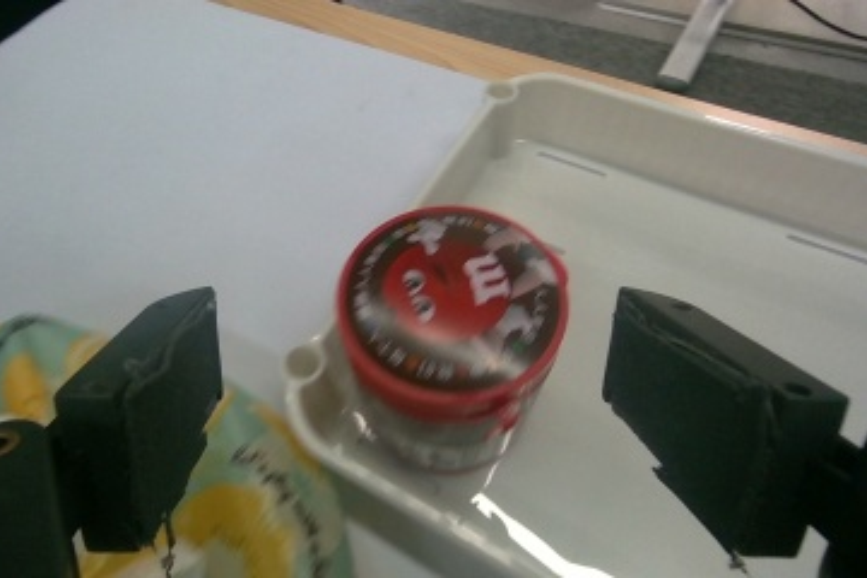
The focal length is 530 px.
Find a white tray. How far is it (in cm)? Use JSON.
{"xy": [689, 181], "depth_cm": 24.9}
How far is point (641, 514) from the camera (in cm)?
18.2
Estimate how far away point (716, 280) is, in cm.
22.6
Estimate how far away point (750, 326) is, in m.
0.214
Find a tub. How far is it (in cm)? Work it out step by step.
Location: (449, 309)
Edge pixels: (340, 281), (541, 381)
Size in the image = √((541 − 340)² + (381 − 281)²) = 225 px
Actual size ≈ 5.9 cm
Distance = focal length × actual size ÷ size in the image = 530 × 5.9 ÷ 225 = 13.9 cm
